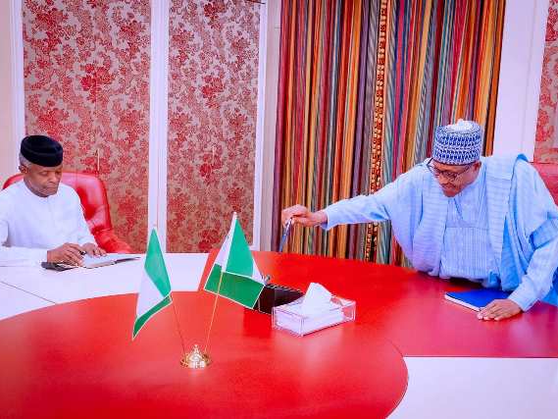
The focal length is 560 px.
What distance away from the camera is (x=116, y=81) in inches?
167

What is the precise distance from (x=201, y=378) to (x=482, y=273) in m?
1.26

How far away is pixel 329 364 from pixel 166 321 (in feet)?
1.73

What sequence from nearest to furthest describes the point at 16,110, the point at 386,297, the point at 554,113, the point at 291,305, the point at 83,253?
the point at 291,305 → the point at 386,297 → the point at 83,253 → the point at 554,113 → the point at 16,110

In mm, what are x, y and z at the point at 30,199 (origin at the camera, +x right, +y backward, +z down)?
(-1212, -2726, -48)

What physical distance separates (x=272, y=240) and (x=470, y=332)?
3583 mm

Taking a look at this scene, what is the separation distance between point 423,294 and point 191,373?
99 cm

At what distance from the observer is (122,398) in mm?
1146

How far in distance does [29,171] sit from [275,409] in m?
1.99

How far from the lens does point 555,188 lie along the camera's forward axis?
2.63m

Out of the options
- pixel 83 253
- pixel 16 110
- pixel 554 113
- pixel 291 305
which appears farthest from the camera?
pixel 16 110

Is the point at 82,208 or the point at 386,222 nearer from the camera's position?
the point at 82,208

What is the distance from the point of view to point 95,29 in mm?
4098

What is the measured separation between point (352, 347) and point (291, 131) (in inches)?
140

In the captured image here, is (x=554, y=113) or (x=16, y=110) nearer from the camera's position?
(x=554, y=113)

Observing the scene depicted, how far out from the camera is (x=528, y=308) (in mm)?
1822

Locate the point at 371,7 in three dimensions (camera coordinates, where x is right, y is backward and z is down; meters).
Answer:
(0.67, -4.06, -1.48)

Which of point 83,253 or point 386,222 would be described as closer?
point 83,253

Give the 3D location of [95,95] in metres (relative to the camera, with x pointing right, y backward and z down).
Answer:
(-1.37, -4.18, -0.85)

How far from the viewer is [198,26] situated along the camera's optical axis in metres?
4.57

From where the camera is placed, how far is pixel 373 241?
427 centimetres

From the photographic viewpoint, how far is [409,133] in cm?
388

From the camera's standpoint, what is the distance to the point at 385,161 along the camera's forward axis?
402 centimetres
